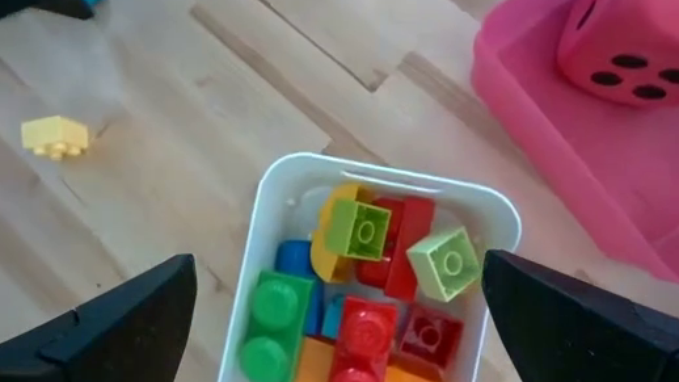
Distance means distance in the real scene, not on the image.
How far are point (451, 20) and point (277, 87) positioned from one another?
0.444ft

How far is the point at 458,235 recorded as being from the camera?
253 mm

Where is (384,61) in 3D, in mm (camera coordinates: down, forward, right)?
(-95, 318, 32)

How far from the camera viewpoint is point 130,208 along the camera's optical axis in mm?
319

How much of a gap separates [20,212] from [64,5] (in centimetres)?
16.4

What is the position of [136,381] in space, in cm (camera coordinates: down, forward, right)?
(3.4, 7.3, -3.6)

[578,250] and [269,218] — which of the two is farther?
[578,250]

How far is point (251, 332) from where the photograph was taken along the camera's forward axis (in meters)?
0.240

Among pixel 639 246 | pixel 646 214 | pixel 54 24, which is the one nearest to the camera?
pixel 639 246

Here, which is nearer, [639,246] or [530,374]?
[530,374]

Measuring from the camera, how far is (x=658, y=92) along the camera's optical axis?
10.46 inches

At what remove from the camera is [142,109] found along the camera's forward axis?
0.326 metres

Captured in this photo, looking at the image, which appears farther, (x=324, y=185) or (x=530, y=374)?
(x=324, y=185)

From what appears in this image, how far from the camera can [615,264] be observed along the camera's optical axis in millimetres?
293

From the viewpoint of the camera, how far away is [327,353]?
0.261m

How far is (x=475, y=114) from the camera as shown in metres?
0.310

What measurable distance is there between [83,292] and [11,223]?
8.5 centimetres

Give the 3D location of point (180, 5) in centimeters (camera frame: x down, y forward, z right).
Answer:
(-14.6, 33.3, -12.7)

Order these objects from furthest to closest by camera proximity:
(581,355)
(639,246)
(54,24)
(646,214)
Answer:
1. (54,24)
2. (646,214)
3. (639,246)
4. (581,355)

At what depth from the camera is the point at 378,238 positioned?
0.849 feet

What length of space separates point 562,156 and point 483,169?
0.213 feet

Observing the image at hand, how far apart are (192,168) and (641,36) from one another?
11.36 inches

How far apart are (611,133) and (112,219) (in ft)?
1.198
